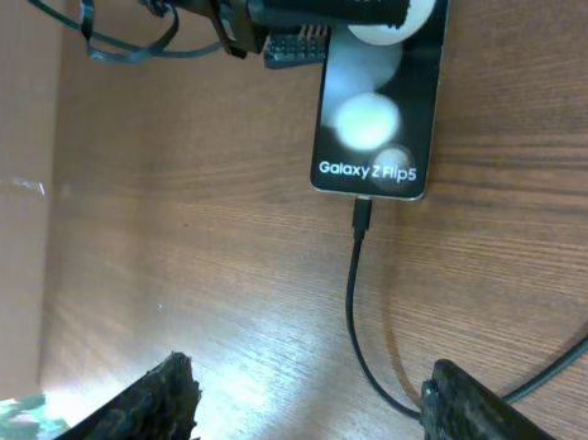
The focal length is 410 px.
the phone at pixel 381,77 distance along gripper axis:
7.4 inches
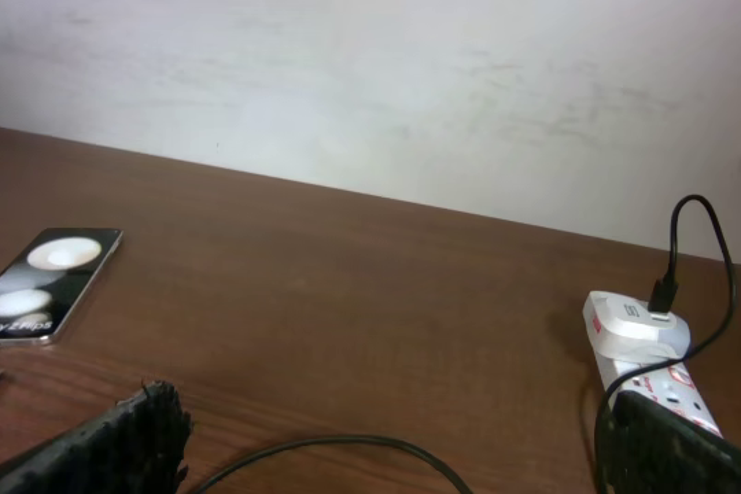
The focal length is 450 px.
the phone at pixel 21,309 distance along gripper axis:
8.4 inches
